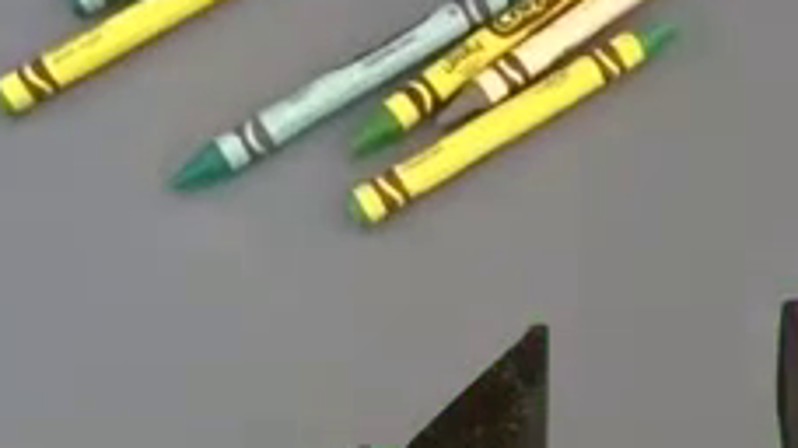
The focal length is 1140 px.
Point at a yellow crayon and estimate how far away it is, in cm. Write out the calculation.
Pixel: (617, 57)
Edge pixels: (351, 214), (668, 28)
Apparent span = sqrt((668 - 351)^2 + (214 - 28)^2) = 368 px
Physical span ≈ 8.8 cm
Distance = focal length * physical span / apparent span = 1140 * 8.8 / 368 = 27.3 cm
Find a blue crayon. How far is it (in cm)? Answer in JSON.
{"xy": [348, 82], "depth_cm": 26.8}
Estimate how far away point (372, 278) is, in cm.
25.8
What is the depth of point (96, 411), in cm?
24.4
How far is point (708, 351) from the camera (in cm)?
25.9
